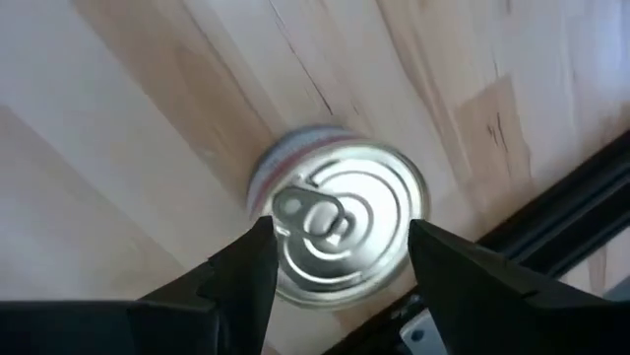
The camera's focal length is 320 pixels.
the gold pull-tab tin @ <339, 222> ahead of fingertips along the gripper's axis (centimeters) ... 2.9
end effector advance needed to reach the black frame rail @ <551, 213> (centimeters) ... 11.6
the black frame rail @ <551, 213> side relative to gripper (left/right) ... right
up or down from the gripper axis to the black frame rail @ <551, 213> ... down
